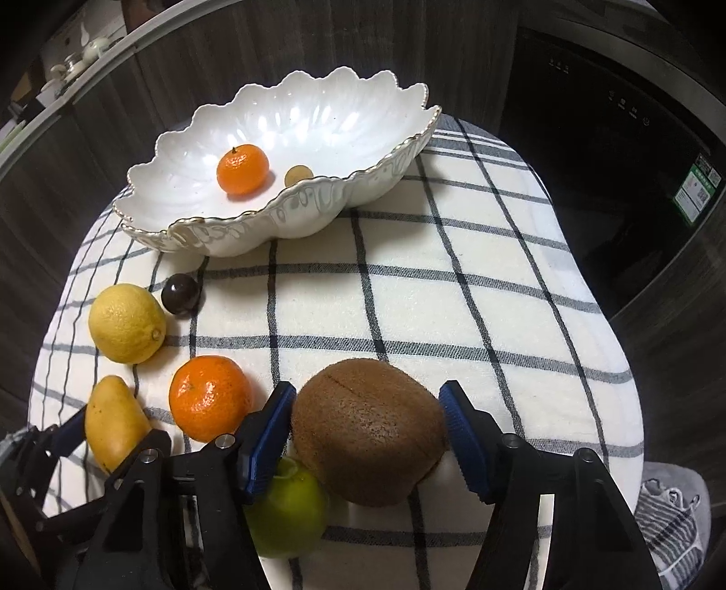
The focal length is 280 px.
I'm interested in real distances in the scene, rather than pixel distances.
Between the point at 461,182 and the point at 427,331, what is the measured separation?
0.490ft

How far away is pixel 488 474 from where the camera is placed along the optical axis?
0.207ft

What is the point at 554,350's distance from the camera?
0.141 meters

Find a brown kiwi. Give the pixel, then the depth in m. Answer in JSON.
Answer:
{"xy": [368, 431], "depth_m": 0.085}

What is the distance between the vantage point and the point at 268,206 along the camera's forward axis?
118mm

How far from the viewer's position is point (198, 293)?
169mm

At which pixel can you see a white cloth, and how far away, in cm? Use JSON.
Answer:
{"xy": [409, 309], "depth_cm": 16.1}

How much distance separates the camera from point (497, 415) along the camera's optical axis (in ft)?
0.418

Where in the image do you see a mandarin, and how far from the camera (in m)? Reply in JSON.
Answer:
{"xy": [242, 169], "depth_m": 0.192}

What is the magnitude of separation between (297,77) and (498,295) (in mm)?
333

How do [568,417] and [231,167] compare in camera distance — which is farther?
[231,167]

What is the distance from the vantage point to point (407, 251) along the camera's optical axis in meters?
0.182

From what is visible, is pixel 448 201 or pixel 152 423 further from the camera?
pixel 448 201

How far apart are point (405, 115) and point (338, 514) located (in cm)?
28.9

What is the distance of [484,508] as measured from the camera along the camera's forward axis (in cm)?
10.4

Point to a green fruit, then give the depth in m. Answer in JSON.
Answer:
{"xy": [286, 513], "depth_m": 0.076}

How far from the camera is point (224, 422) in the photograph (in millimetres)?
108

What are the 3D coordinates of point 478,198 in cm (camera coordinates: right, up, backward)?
(9.3, 9.5, -20.7)

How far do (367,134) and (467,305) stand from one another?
0.198 meters

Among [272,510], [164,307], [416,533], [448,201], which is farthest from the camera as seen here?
[448,201]

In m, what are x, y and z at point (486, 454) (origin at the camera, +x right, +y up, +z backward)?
(0.035, -0.042, -0.069)

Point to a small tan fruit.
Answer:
(298, 176)

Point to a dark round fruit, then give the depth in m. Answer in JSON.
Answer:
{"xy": [180, 294], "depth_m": 0.157}
